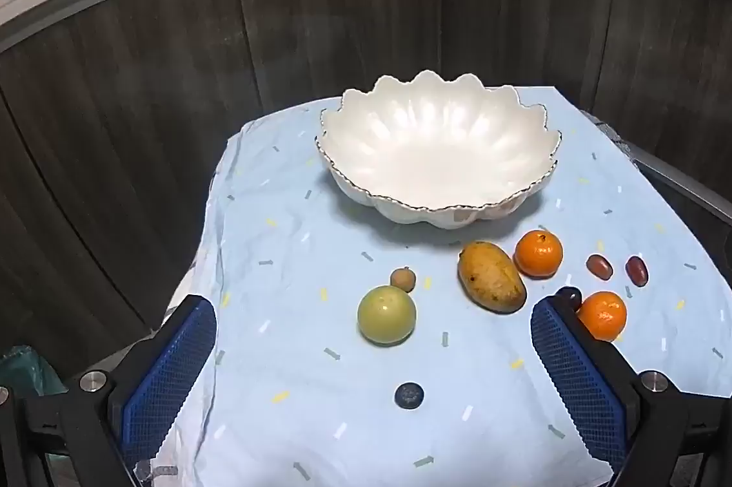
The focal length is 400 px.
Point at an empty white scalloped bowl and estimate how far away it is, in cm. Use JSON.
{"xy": [378, 135], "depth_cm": 52.5}
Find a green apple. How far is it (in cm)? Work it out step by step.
Position in the image: (386, 315)
Endpoints: (356, 316), (416, 316)
Size in pixels = 416 - 356 = 60 px
Physical size ≈ 4.7 cm
Depth = focal length × physical size / size in pixels = 400 × 4.7 / 60 = 31.3 cm
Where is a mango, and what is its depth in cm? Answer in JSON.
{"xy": [491, 277], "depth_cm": 32.1}
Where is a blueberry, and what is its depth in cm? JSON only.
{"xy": [409, 395], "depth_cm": 26.2}
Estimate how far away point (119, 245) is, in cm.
59.6
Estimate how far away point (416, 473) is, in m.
0.221
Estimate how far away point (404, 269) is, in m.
0.353
